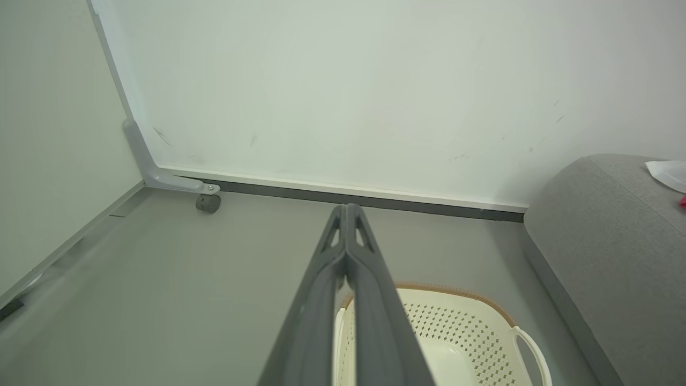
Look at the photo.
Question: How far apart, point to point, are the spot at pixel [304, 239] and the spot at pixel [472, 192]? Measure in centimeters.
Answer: 52.0 cm.

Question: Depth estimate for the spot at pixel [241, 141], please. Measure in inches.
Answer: 27.8 in.

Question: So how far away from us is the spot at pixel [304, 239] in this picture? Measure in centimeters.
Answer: 70.0 cm.

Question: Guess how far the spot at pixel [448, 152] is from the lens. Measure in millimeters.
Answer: 706 mm.

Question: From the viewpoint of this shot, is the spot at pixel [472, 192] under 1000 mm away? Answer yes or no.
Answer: Yes.

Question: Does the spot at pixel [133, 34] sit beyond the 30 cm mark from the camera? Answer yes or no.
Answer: Yes.

